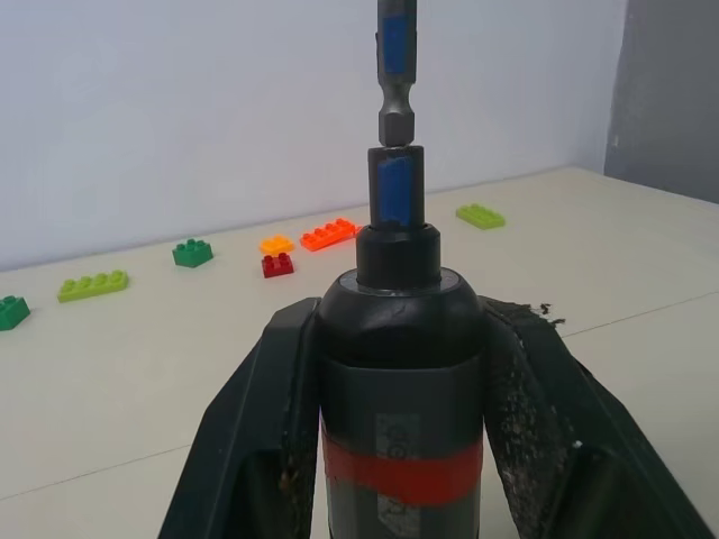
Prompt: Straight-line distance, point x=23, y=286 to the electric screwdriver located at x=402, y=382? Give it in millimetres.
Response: I'd say 572 millimetres.

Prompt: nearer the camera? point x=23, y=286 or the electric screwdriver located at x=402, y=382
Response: The closer one is the electric screwdriver located at x=402, y=382.

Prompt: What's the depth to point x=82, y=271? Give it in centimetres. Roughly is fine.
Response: Somewhere near 53 centimetres.

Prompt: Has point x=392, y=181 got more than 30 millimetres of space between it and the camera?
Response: yep

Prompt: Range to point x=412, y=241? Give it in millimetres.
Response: Somewhere near 81 millimetres.

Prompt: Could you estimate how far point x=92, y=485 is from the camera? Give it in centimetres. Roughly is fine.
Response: 24 centimetres.

